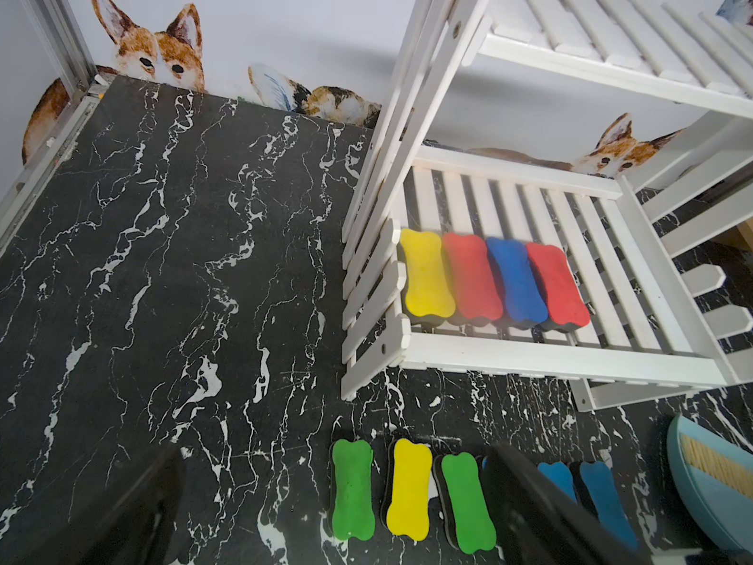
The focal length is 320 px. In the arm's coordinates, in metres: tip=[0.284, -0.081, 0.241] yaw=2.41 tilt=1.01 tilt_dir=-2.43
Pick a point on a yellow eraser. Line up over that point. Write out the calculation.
Yellow eraser: pixel (408, 511)
Spot straight below the gripper: (284, 473)
Offset right in the picture ≈ 0.109 m
Offset up in the picture ≈ -0.027 m
Picture right, in the arm's axes = (cos(yaw), sin(yaw)) = (cos(2.41), sin(2.41)) = (-0.744, 0.668)
Picture up, in the arm's axes = (-sin(yaw), cos(yaw)) = (-0.668, -0.744)
Move = offset right × picture right + offset up × picture up = 0.109 × (-0.744, 0.668) + (-0.027) × (-0.668, -0.744) = (-0.063, 0.093) m
New position = tip + move = (0.284, -0.081) + (-0.063, 0.093) = (0.221, 0.012) m
Distance to move = √((-0.063)² + 0.093²) = 0.112 m
Lined up to begin with (within 0.02 m)? 0.112 ≥ 0.02, so no
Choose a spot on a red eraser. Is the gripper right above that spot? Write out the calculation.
Red eraser: pixel (570, 315)
Spot straight below the gripper: (284, 473)
Offset right in the picture ≈ 0.194 m
Offset up in the picture ≈ 0.095 m
Picture right, in the arm's axes = (cos(yaw), sin(yaw)) = (cos(2.41), sin(2.41)) = (-0.744, 0.668)
Picture up, in the arm's axes = (-sin(yaw), cos(yaw)) = (-0.668, -0.744)
Move = offset right × picture right + offset up × picture up = 0.194 × (-0.744, 0.668) + 0.095 × (-0.668, -0.744) = (-0.208, 0.059) m
New position = tip + move = (0.284, -0.081) + (-0.208, 0.059) = (0.076, -0.022) m
Distance to move = √((-0.208)² + 0.059²) = 0.216 m
Lined up (within 0.02 m)? 0.216 ≥ 0.02, so no
